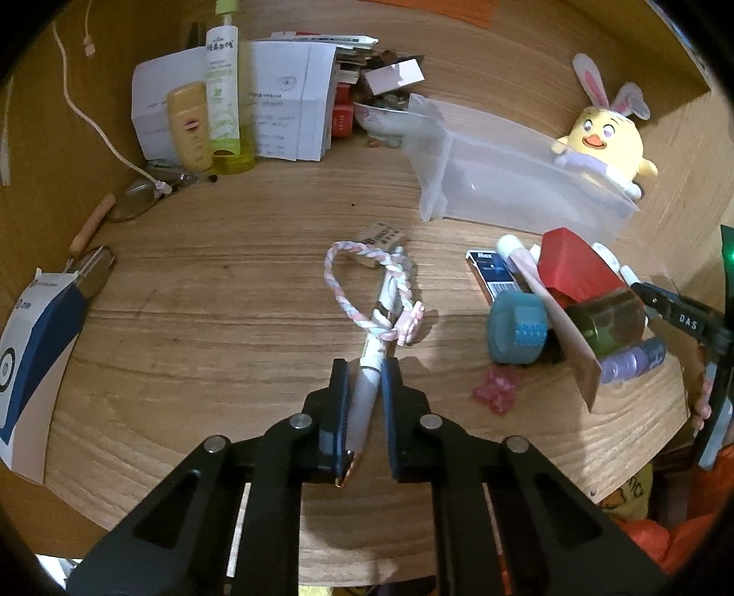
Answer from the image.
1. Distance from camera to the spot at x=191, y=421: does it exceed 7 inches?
nope
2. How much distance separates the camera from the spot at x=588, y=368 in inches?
3.3
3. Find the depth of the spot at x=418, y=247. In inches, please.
7.8
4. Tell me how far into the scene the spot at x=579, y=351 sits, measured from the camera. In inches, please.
3.6
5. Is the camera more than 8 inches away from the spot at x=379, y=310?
nope
